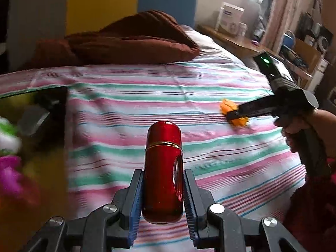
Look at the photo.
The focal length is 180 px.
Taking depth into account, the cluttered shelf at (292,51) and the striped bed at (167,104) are 187.2 cm apart.
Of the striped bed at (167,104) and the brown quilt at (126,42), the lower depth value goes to the striped bed.
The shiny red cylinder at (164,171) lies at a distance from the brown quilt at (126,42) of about 43.3 cm.
